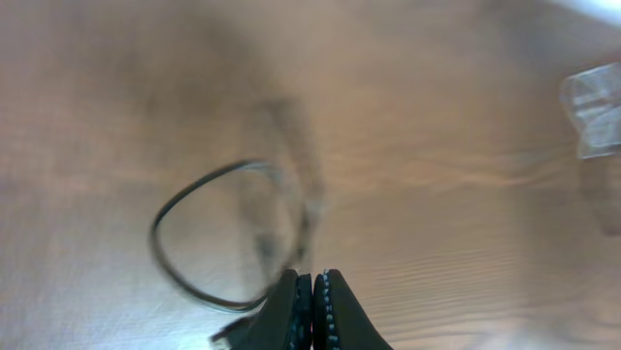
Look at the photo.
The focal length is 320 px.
Quick one: depth of point x=35, y=148, in cm? Leave out the unit.

24.1

Quick one: depth of point x=205, y=331, in cm? Leave out the unit.

27.0

Quick one: depth of point x=31, y=105, in cm? Leave out the unit.

24.4

